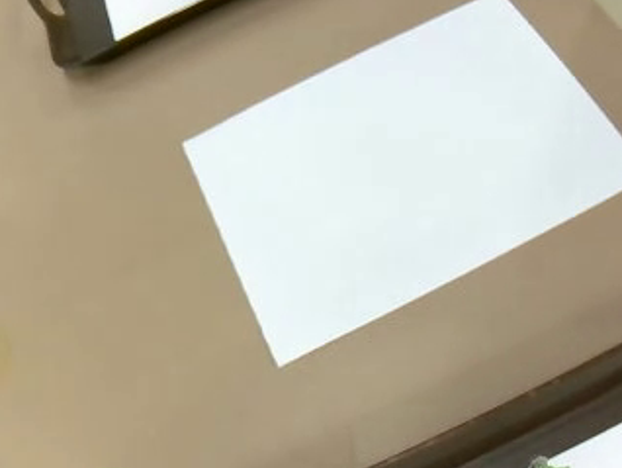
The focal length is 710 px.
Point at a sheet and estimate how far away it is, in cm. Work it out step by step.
Location: (384, 179)
Endpoints: (229, 255), (575, 82)
Size in the image = sqrt((575 - 229)^2 + (255 - 82)^2) = 387 px
Physical size ≈ 29.5 cm
Distance = focal length * physical size / size in the image = 710 * 29.5 / 387 = 54.1 cm
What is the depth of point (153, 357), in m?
0.492
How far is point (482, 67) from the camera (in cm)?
52.9
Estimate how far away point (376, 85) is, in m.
0.542
